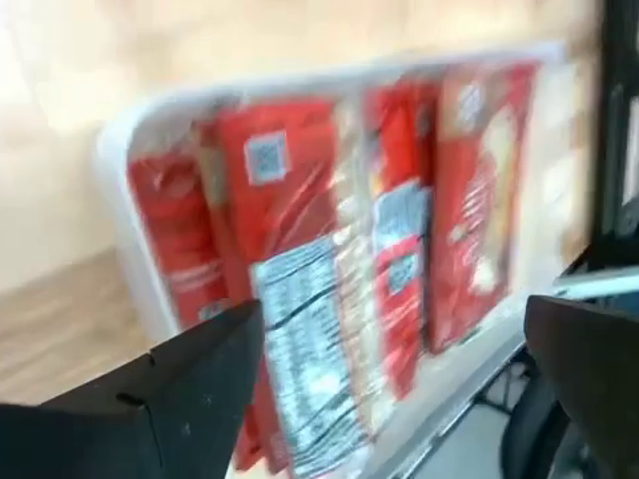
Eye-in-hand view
Prompt: Could you tell me how far apart the spot at pixel (x=79, y=31) and the spot at pixel (x=272, y=65) really are in m? A rough figure will do.
Response: 0.07

Prompt: Under 0.2 meters from the camera, the spot at pixel (x=530, y=314)? Write 1 for yes and 0 for no.
Response: 1

Prompt: Is the camera more than 0.1 meters away from the spot at pixel (x=356, y=73)? Write 1 for yes and 0 for no.
Response: 1

Prompt: Estimate the distance between the camera and the spot at pixel (x=1, y=159). Measure in m. A rough figure will do.
Response: 0.14

